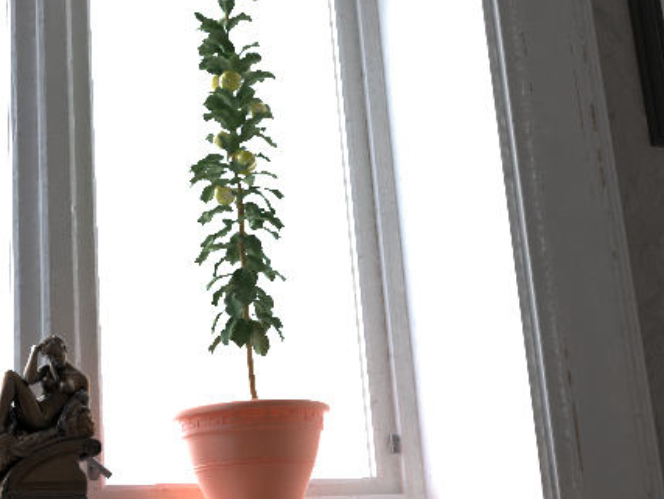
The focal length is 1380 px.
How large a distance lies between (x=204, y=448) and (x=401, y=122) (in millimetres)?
793

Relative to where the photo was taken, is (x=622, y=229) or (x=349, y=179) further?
(x=349, y=179)

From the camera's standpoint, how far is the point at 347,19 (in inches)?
109

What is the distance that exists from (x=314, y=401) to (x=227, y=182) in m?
0.42

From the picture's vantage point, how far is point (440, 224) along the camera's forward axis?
253 centimetres

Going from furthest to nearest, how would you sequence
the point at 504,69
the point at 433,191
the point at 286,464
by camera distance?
the point at 433,191, the point at 504,69, the point at 286,464

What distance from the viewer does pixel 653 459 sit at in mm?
2298

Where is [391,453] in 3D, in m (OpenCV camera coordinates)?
(0.11, 0.37, 2.57)

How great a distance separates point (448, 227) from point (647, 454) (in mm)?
518

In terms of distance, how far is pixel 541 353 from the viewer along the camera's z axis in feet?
7.44

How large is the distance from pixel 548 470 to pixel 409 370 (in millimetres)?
432

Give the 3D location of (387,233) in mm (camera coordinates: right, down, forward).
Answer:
(106, -31, 2656)

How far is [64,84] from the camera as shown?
7.98 ft

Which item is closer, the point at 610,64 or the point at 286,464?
the point at 286,464

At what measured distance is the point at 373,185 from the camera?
269 cm

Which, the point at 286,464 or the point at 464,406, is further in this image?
the point at 464,406

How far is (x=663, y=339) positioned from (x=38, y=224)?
1.09 m

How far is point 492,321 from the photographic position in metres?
2.37

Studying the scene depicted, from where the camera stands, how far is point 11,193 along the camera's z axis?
7.80ft

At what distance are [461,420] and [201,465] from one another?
19.1 inches

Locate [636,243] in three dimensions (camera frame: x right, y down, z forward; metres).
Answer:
(0.53, -0.01, 2.44)

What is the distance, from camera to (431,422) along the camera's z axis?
254 cm

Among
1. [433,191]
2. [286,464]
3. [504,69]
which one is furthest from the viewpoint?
[433,191]
